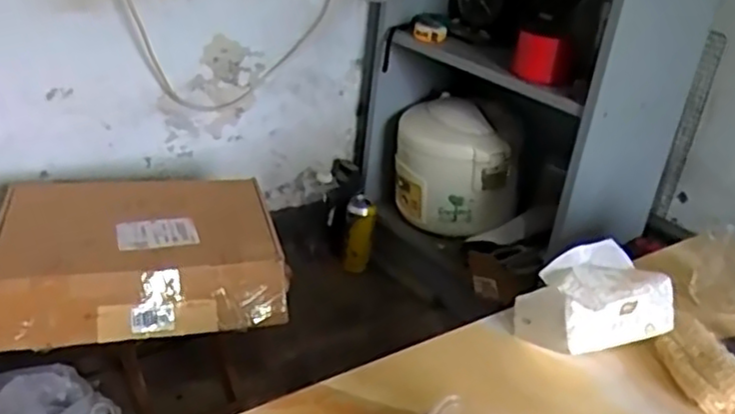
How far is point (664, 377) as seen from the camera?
0.68 metres

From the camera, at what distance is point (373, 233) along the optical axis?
142.0 centimetres

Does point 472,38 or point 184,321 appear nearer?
point 184,321

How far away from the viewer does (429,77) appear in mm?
1343

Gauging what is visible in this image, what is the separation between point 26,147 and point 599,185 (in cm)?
90.4

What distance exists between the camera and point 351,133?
1.41 m

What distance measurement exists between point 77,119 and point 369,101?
0.54 m

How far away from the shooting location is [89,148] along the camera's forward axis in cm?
113.0

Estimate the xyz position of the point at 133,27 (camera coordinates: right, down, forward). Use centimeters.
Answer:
(-35.3, -27.0, 105.4)

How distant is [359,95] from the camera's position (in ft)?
4.48

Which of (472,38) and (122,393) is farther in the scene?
(472,38)

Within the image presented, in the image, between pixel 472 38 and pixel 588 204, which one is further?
pixel 472 38

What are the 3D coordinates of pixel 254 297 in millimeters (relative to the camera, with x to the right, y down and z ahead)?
(-140, 112, 866)

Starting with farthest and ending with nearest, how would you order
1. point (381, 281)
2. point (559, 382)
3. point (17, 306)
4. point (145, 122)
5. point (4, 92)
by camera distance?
1. point (381, 281)
2. point (145, 122)
3. point (4, 92)
4. point (17, 306)
5. point (559, 382)

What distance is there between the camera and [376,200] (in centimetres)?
145.5

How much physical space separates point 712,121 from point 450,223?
494 mm

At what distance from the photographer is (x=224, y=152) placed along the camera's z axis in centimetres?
127.2

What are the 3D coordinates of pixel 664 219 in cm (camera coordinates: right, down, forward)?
(56.0, 2.4, 131.7)

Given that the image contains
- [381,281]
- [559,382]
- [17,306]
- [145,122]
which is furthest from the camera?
[381,281]

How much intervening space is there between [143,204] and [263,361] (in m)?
0.38

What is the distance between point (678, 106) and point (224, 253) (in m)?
0.79

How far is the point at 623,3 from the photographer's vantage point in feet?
3.10

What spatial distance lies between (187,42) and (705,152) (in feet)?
3.04
